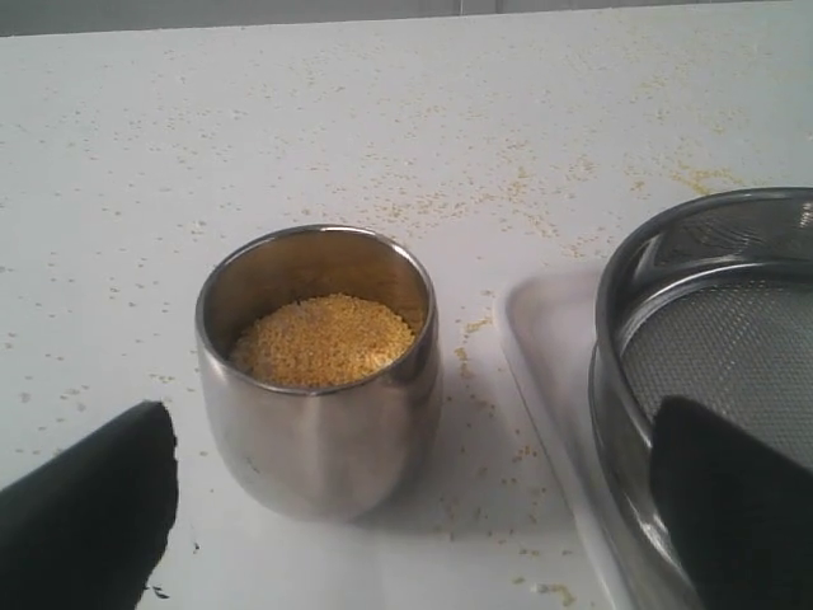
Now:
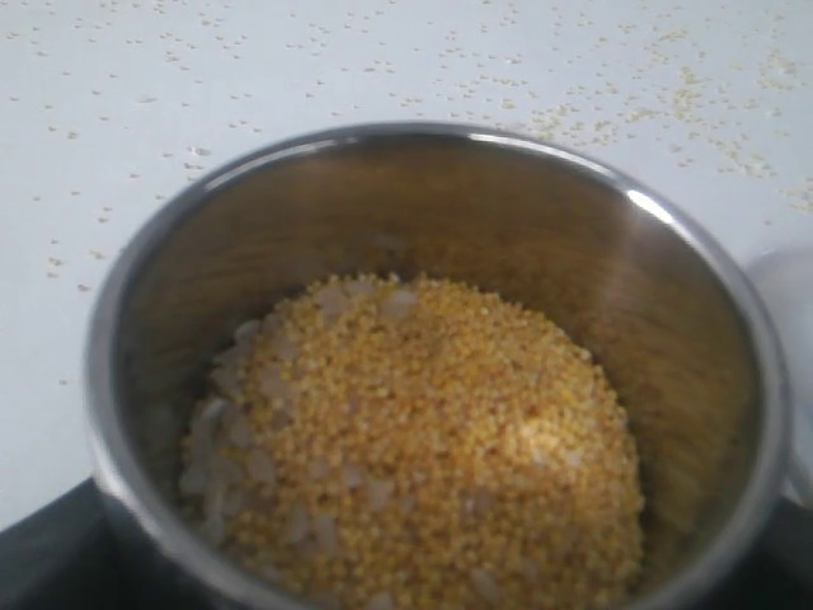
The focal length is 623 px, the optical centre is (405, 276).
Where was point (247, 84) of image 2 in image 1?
[231, 178]
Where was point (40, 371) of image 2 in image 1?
[107, 348]
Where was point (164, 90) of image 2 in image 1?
[176, 183]
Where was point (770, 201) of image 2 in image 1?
[551, 251]
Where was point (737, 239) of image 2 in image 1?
[525, 273]
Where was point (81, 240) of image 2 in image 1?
[127, 277]
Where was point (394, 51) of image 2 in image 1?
[331, 155]
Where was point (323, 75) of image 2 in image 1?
[282, 172]
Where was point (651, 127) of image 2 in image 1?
[489, 206]
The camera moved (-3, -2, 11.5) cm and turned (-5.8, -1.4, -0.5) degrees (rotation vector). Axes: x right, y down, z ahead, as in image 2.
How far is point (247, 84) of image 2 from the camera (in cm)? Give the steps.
In image 1: (231, 178)
Lens distortion: small
With the camera's turn undone = (231, 178) rotated by (5.8, 1.4, 0.5) degrees = (245, 111)
Disparity in y = 111 − 84 = 27 px
Pixels from centre = 111 − 276 = -165 px
Depth = (focal length × move down − pixels from centre × move ahead) / disparity = (623 × (-2) − (-165) × 11.5) / 27 = (-1246 − (-1897.5)) / 27 = 651.5 / 27 = 24.1 cm
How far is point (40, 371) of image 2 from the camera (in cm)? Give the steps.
In image 1: (107, 348)
Lens distortion: small
With the camera's turn undone = (107, 348) rotated by (5.8, 1.4, 0.5) degrees = (127, 282)
Disparity in y = 282 − 371 = -89 px
Pixels from centre = 282 − 276 = 6 px
Depth = (focal length × move down − pixels from centre × move ahead) / disparity = (623 × (-2) − 6 × 11.5) / (-89) = (-1246 − 69) / (-89) = -1315 / (-89) = 14.8 cm
